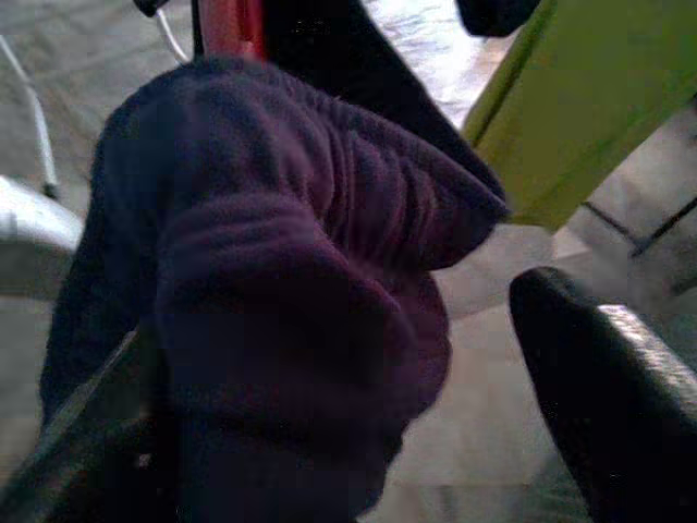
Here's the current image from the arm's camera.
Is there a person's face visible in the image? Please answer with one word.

No

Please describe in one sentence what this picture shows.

The picture shows a bunched, dark purple and navy fabric item between two dark gripper fingers, with a yellow-green object and a pale tiled floor behind it.

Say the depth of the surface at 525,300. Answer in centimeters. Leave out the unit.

9.8

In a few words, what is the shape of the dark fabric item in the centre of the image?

Irregular, rounded and folded

